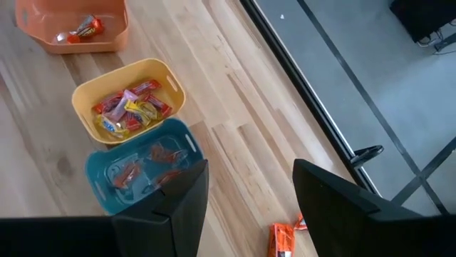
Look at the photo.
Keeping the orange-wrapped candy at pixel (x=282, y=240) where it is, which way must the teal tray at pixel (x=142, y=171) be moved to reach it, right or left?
Right.
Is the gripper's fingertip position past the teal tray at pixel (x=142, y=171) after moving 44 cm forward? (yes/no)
Yes.
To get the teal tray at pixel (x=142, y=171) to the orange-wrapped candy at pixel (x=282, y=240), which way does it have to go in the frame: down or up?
Down.
